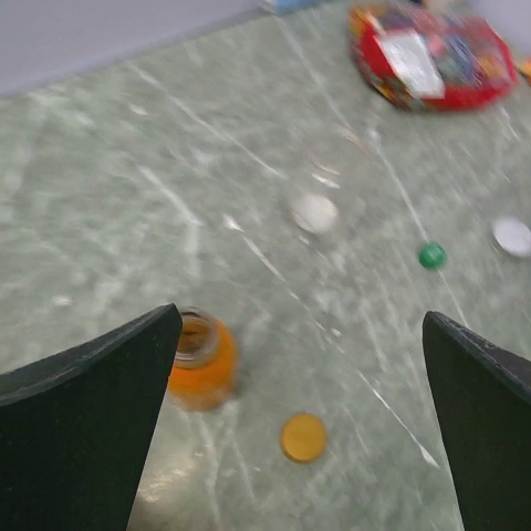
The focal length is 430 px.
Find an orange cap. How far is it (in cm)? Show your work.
Pixel: (303, 437)
Edge pixels: (303, 413), (303, 462)
Span in the image = 462 - 413 = 49 px
True span ~ 4.0 cm
Distance from the camera = focal length * true span / span in the image = 430 * 4.0 / 49 = 35.1 cm
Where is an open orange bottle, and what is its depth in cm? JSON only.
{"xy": [199, 362], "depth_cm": 29.7}
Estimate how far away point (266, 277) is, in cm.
44.6
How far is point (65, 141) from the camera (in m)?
0.48
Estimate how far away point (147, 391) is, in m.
0.12
